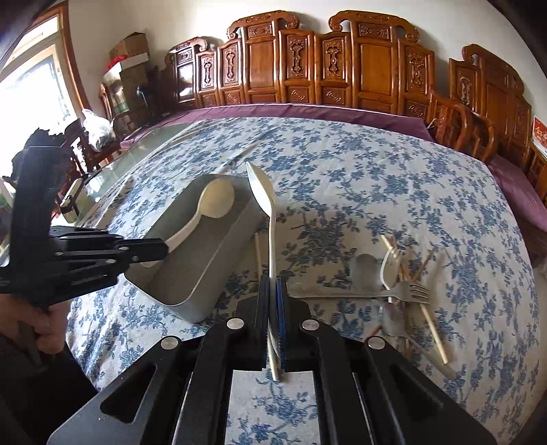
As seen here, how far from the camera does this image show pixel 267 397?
15.9cm

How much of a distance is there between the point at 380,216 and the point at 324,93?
3.519ft

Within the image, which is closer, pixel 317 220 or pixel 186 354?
pixel 186 354

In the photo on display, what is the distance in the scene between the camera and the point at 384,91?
849 mm

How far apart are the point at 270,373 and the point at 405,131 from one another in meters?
1.003

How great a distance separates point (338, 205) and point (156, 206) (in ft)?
1.144

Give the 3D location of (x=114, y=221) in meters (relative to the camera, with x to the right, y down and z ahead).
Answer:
(-0.355, -0.021, 0.377)

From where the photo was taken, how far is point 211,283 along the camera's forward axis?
0.215 m

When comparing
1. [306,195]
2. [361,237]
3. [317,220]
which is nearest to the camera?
[361,237]

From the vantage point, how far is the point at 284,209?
1.073 ft

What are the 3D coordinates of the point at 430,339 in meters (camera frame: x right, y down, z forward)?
(0.178, 0.121, 0.163)

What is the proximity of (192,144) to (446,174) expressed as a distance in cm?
69.6

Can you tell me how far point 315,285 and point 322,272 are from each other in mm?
20

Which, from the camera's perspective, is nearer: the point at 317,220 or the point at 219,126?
the point at 317,220

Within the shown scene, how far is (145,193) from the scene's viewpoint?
0.428m

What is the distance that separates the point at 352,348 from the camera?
0.069 meters

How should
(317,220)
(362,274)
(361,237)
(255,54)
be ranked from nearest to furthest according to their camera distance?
(362,274)
(361,237)
(317,220)
(255,54)

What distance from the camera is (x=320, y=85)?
993 millimetres

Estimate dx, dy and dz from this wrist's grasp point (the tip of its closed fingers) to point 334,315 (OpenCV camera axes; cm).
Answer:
(6.7, 5.5, 8.0)

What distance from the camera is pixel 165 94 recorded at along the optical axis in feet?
4.739

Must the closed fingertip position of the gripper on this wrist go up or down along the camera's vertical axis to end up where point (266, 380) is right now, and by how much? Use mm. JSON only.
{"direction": "down", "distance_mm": 112}

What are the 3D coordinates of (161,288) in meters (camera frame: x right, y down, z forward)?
(-0.152, 0.079, 0.252)

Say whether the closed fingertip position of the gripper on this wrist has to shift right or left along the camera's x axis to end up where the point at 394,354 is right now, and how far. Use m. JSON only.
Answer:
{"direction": "right", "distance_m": 0.043}

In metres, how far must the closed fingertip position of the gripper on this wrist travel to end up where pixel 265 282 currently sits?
0.017

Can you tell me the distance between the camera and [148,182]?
463mm

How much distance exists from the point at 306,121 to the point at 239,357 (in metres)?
0.640

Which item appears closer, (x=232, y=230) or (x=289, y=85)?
(x=232, y=230)
